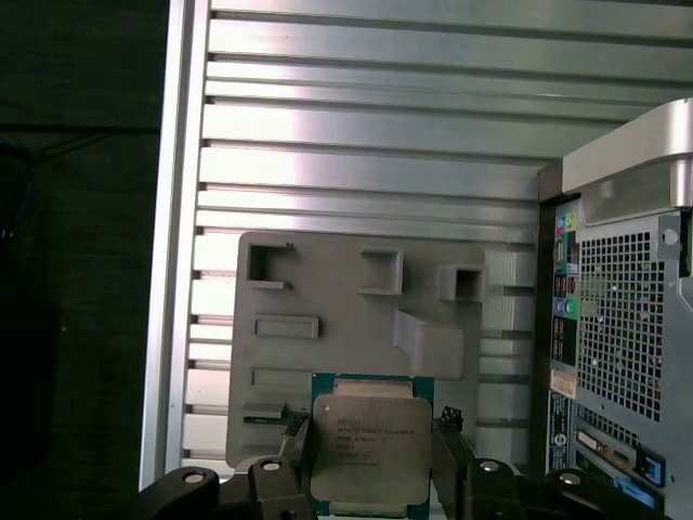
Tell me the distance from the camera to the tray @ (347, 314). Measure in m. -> The tray @ (347, 314) is at a depth of 0.377 m.
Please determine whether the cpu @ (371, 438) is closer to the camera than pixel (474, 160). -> yes
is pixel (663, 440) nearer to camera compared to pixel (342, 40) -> yes
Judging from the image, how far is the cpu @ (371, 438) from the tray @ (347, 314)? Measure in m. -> The distance from the cpu @ (371, 438) to the tray @ (347, 314) is 0.226 m.
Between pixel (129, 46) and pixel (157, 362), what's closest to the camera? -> Comparing pixel (129, 46) with pixel (157, 362), the nearer to the camera is pixel (157, 362).
